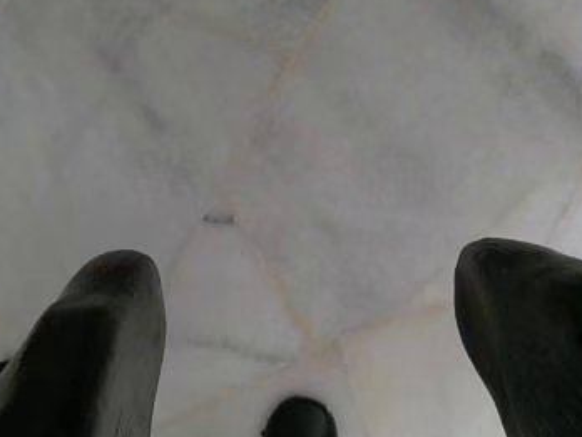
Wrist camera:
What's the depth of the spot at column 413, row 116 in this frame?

69.7 centimetres

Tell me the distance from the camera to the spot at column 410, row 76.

70.3 centimetres

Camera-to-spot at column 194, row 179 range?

69.7 centimetres

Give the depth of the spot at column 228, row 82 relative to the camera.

71.1 centimetres

